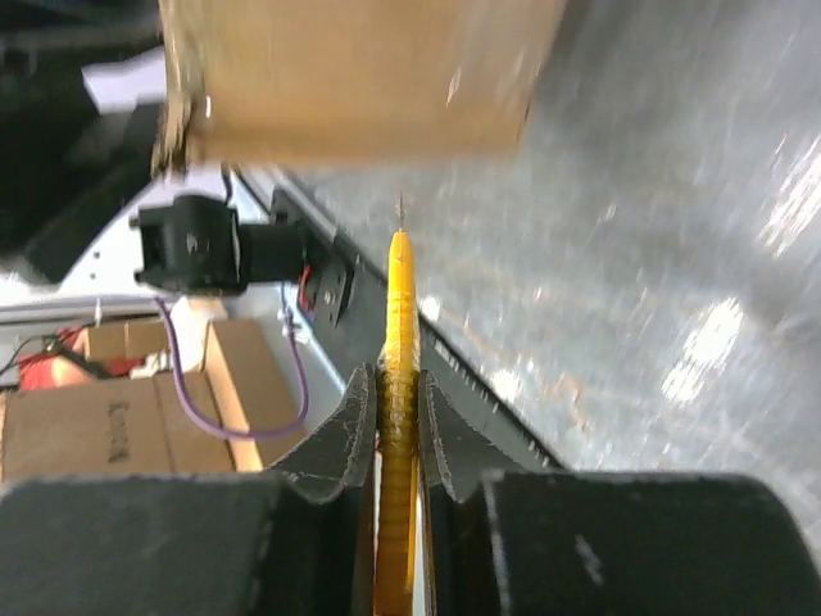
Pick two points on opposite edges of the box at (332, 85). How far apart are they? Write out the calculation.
Real span ≈ 13.6 cm
Edges: (167, 85), (534, 85)
Span in pixels = 534 - 167 = 367 px
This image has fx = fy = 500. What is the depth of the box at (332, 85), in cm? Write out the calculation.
Depth = focal length * real span / span in pixels = 500 * 13.6 / 367 = 18.5 cm
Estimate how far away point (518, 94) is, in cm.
20.1
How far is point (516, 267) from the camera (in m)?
0.28
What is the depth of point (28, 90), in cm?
16.6
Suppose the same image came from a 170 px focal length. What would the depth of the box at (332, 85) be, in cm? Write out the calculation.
Depth = focal length * real span / span in pixels = 170 * 13.6 / 367 = 6.3 cm
